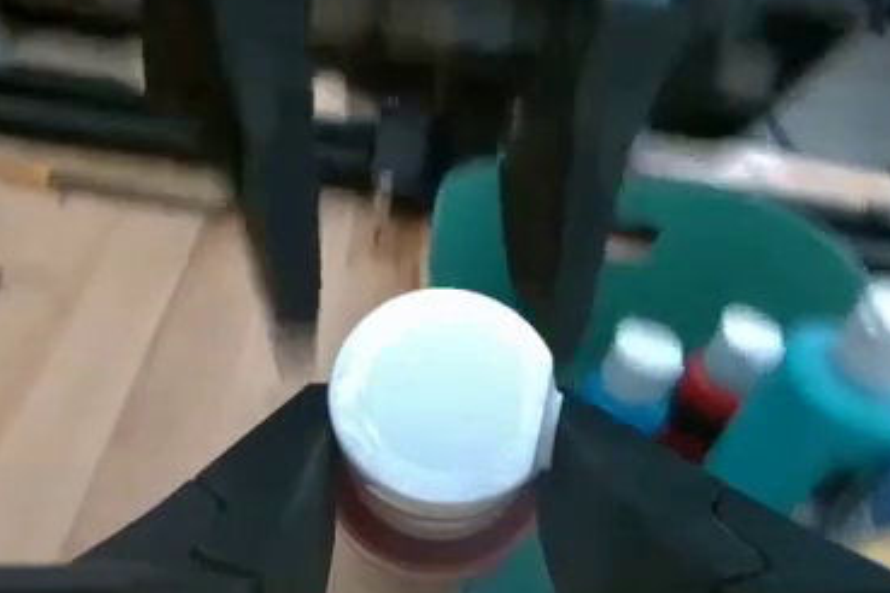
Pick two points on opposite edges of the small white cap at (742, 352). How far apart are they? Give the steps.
Physical size ≈ 3.5 cm
Edges: (726, 387), (761, 313)
Size in pixels = √((761 - 726)² + (387 - 313)²) = 82 px
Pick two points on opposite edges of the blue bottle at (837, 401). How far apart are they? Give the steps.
Physical size ≈ 4.6 cm
Edges: (793, 334), (879, 465)
Size in pixels = √((879 - 793)² + (465 - 334)²) = 157 px
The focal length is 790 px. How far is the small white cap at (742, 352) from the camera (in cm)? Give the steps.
Depth = focal length × physical size / size in pixels = 790 × 3.5 / 82 = 33.7 cm
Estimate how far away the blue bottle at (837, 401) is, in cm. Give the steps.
Depth = focal length × physical size / size in pixels = 790 × 4.6 / 157 = 23.1 cm
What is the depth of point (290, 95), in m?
0.135
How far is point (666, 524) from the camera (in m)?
0.067
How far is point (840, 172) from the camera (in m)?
0.680
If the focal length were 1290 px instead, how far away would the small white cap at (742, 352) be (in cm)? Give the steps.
Depth = focal length × physical size / size in pixels = 1290 × 3.5 / 82 = 55.1 cm
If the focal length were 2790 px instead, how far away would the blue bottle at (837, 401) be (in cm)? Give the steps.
Depth = focal length × physical size / size in pixels = 2790 × 4.6 / 157 = 81.7 cm
